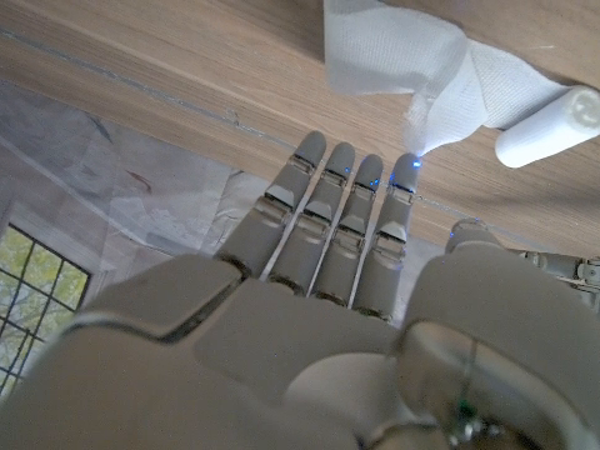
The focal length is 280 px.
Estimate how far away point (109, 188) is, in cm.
54.1
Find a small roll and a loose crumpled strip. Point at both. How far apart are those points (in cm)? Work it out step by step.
Small roll: pixel (550, 125), depth: about 14.7 cm
Loose crumpled strip: pixel (390, 56), depth: about 15.7 cm
Offset in the image plane: about 9.2 cm
Depth offset = 15.7 - 14.7 = 1.0 cm
Total distance = sqrt(offset in the image plane^2 + depth offset^2) = sqrt(9.2^2 + 1.0^2) = 9.3 cm
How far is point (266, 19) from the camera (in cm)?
16.6
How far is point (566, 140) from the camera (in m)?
0.15
